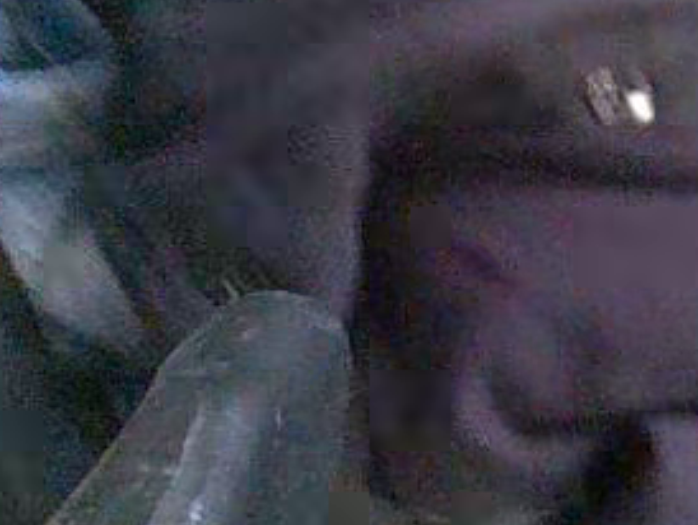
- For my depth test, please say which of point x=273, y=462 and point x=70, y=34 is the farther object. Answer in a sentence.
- Point x=70, y=34 is deeper.
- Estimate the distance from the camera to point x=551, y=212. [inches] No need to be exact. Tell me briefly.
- Roughly 7 inches.
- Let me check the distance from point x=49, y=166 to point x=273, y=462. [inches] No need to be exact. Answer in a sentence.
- I get 6 inches.
